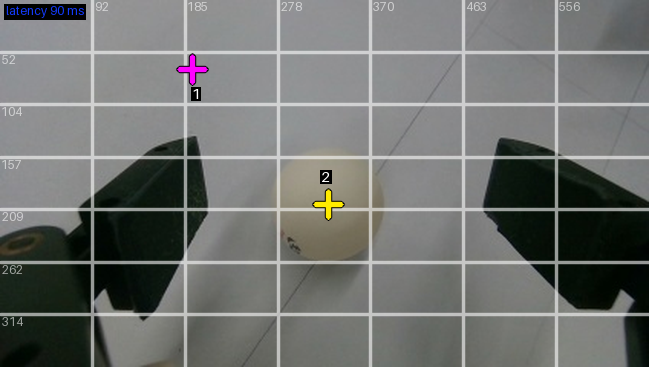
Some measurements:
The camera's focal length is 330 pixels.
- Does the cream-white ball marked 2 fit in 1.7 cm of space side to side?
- no
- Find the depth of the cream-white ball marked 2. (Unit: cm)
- 10.1 cm
